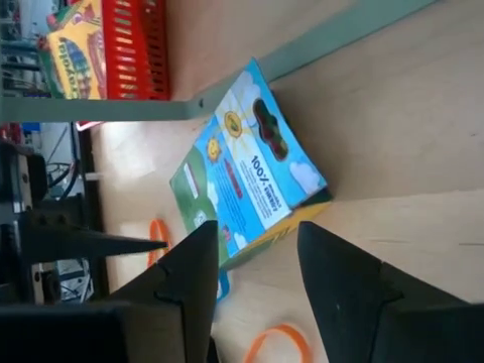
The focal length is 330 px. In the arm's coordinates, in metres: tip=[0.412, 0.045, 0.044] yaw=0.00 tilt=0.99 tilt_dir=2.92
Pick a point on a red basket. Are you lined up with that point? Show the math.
Red basket: at (133, 16)
Going straight down, the gripper lands at: (367, 209)
Error right in the image ≈ -0.231 m
Error up in the image ≈ 0.131 m
Image right, in the arm's axes = (cos(yaw), sin(yaw)) = (cos(0.00), sin(0.00)) = (1.000, 0.000)
Image up, in the arm's axes = (-sin(yaw), cos(yaw)) = (0.000, 1.000)
Move = error right * image right + error up * image up = -0.231 * (1.000, 0.000) + 0.131 * (0.000, 1.000) = (-0.231, 0.131) m
Goal = tip + move = (0.412, 0.045) + (-0.231, 0.131) = (0.181, 0.176) m
Distance to move = sqrt((-0.231)^2 + 0.131^2) = 0.266 m
Lined up (within 0.02 m)? 0.266 >= 0.02, so no
